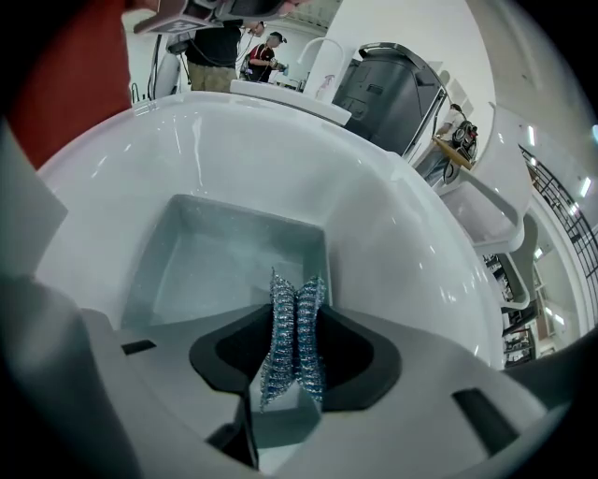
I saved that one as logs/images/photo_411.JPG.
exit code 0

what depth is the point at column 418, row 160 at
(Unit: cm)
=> 77.0
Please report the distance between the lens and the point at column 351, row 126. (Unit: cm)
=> 73.7
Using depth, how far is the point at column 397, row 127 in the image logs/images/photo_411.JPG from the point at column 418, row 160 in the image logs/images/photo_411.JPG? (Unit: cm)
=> 33.7
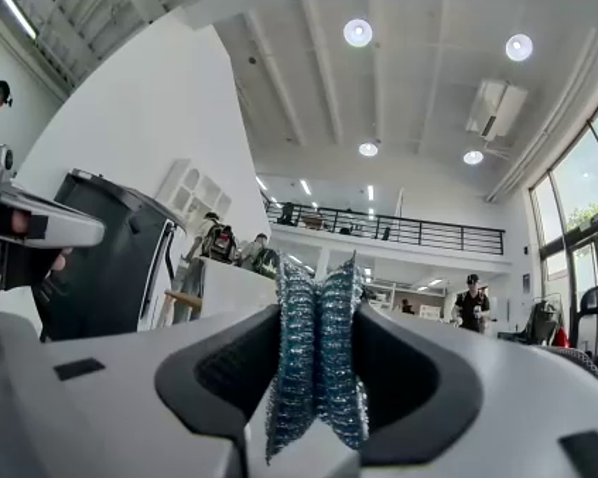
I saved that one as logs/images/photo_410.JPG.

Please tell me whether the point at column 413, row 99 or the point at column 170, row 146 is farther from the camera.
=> point at column 413, row 99
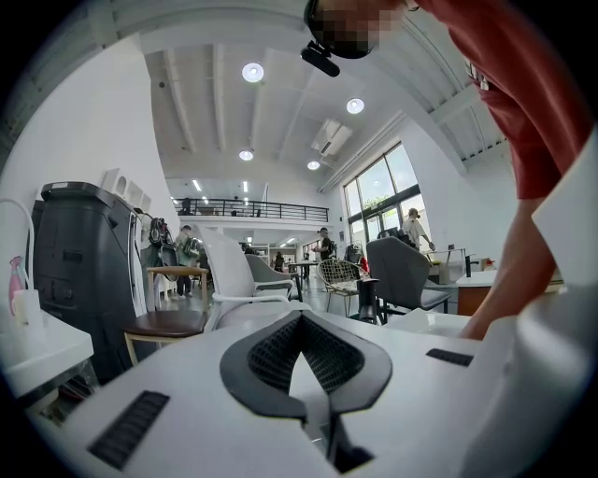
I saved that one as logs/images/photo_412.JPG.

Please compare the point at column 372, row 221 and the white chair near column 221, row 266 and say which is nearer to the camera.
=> white chair near column 221, row 266
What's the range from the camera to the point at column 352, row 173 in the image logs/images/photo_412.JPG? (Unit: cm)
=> 535.9
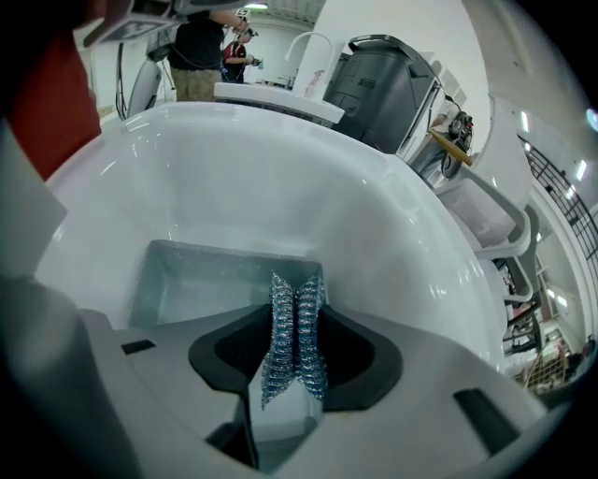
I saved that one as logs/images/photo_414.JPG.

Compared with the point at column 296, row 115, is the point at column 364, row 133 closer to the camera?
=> no
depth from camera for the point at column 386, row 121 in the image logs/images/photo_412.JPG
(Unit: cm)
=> 314.7
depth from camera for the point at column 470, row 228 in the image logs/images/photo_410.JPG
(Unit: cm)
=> 474.0
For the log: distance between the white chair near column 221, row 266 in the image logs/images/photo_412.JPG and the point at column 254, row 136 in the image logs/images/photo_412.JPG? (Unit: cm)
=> 626.8
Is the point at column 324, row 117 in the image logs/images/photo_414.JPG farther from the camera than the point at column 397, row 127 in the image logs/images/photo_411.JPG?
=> no
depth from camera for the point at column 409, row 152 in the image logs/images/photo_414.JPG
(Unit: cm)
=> 75.7
